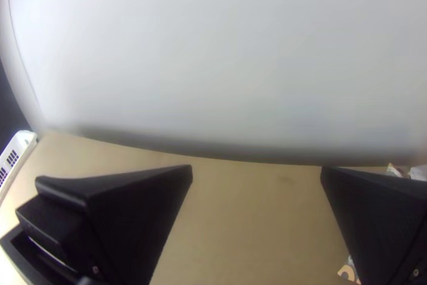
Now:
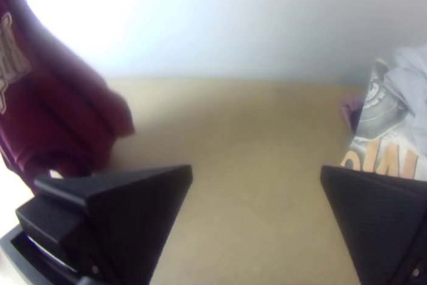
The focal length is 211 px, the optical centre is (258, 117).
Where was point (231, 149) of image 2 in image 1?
[235, 257]
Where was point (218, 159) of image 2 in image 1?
[225, 268]
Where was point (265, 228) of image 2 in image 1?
out of view
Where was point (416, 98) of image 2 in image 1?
hidden
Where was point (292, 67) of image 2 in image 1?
[296, 136]
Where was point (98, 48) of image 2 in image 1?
[87, 97]
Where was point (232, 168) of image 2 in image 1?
[238, 277]
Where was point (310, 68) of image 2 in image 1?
[315, 136]
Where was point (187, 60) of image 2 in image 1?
[182, 123]
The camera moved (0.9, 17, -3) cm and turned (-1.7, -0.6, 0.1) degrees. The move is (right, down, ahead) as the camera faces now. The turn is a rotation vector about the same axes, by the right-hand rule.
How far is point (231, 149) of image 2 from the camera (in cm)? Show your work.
In image 1: (235, 257)
Lens distortion: too large to triangulate
Depth ≈ 32.4 cm
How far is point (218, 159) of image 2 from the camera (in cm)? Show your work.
In image 1: (225, 268)
Lens distortion: too large to triangulate
Depth ≈ 30.9 cm
